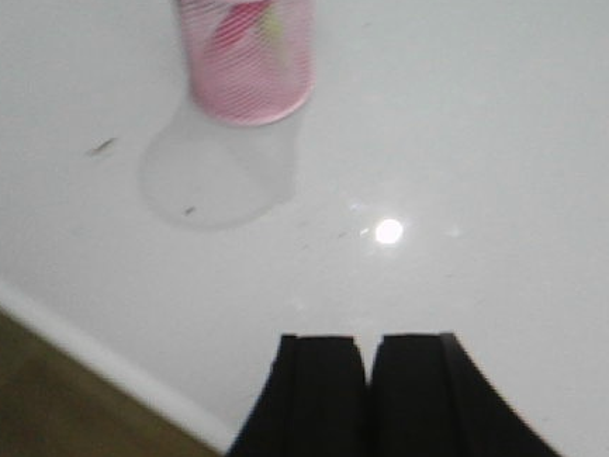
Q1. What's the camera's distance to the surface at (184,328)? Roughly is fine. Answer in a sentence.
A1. I'd say 365 millimetres.

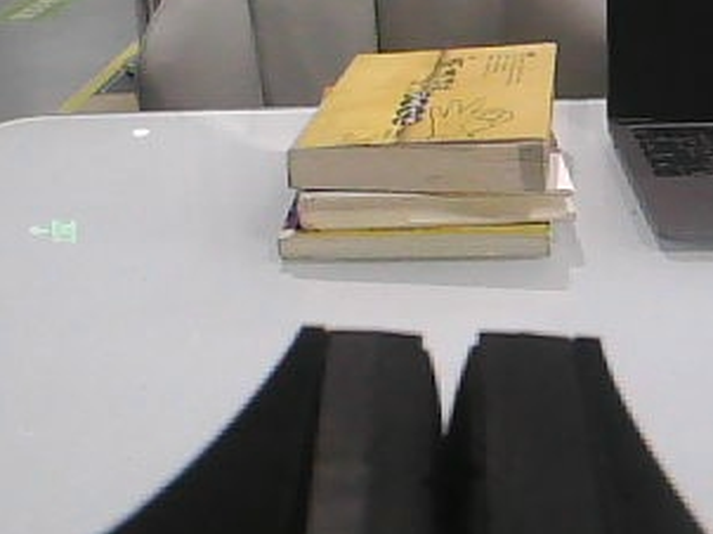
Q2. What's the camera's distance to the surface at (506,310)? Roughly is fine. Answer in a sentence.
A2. I'd say 588 millimetres.

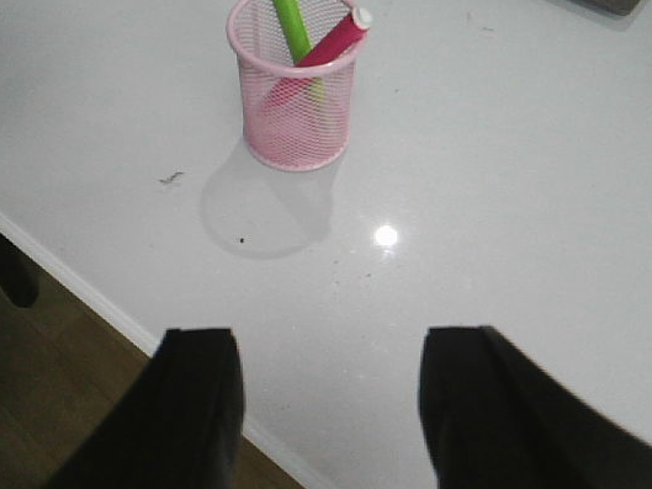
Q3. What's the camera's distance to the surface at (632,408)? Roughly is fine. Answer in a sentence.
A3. I'd say 366 millimetres.

